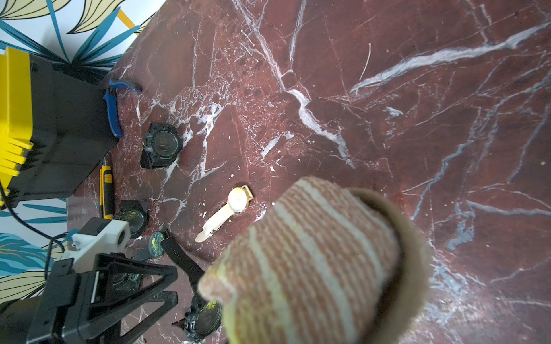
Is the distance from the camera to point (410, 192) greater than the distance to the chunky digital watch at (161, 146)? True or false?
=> false
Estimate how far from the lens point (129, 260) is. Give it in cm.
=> Maybe 21.0 cm.
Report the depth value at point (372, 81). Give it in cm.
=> Maybe 19.0 cm.
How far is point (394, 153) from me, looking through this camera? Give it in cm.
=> Maybe 17.8 cm.
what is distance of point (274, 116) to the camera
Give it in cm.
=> Estimated at 24.4 cm.
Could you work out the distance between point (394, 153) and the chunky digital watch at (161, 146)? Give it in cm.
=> It's about 31.8 cm.
